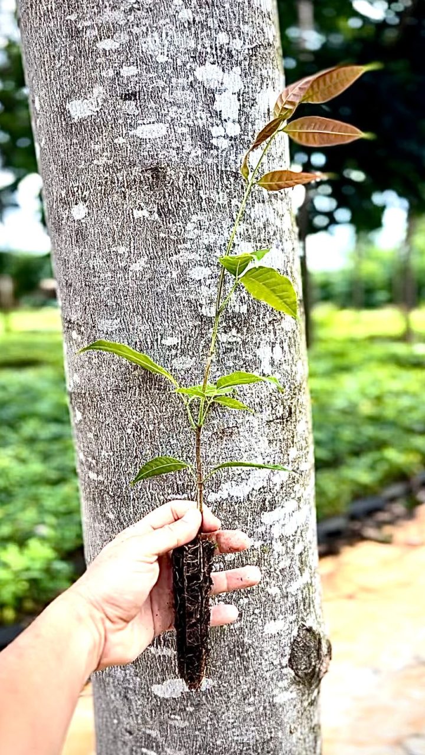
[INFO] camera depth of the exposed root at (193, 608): 80.4 centimetres
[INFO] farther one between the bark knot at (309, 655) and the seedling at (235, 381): The bark knot
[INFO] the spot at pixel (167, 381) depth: 82.9 centimetres
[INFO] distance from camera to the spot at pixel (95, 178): 83.0 centimetres
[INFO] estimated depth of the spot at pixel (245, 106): 82.7 centimetres
